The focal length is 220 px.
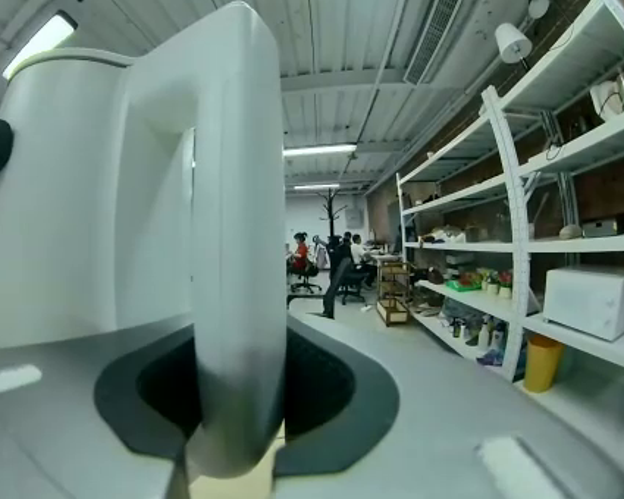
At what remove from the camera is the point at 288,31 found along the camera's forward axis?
1.399m

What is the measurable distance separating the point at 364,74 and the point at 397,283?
286.0 cm

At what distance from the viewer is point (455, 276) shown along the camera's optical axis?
247.4cm

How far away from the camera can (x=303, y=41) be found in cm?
154.2

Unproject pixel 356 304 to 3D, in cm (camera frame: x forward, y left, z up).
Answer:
(388.7, -75.1, -92.9)

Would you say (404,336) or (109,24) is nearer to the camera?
(109,24)

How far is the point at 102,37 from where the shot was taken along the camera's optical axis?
0.812 meters

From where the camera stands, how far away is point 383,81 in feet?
6.642

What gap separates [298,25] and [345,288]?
3970mm

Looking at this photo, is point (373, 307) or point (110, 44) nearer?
point (110, 44)

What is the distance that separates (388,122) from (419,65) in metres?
1.672

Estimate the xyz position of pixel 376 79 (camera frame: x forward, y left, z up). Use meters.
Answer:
(1.937, -0.768, 1.693)

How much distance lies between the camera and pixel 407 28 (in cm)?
143.4

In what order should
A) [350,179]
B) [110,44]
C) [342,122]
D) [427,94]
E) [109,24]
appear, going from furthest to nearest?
[350,179] > [342,122] > [427,94] > [110,44] > [109,24]

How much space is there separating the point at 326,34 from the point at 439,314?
10.161ft

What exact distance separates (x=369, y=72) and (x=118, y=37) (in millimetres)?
2595

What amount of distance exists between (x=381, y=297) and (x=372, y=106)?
2.879 metres

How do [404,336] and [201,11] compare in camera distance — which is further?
[404,336]

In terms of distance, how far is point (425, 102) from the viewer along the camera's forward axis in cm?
267.9

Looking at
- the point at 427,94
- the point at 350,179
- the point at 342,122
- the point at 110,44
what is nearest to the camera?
the point at 110,44

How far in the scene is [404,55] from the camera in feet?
5.882

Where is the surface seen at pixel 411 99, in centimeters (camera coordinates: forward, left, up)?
(261.6, -147.7, 194.9)

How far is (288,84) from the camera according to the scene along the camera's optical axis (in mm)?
2023
